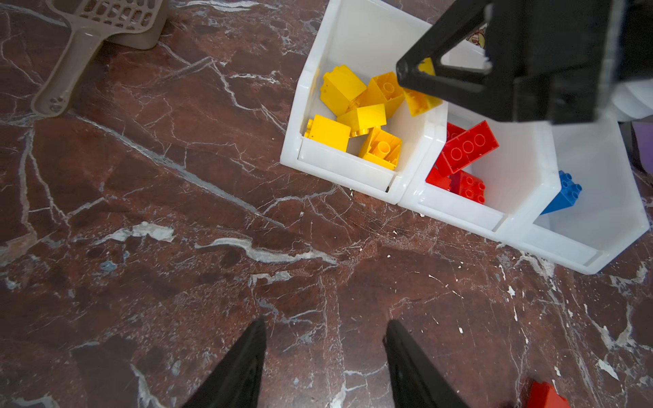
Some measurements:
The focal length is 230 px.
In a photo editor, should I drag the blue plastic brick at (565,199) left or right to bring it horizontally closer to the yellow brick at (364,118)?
left
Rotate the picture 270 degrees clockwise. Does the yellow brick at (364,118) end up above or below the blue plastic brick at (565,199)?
below
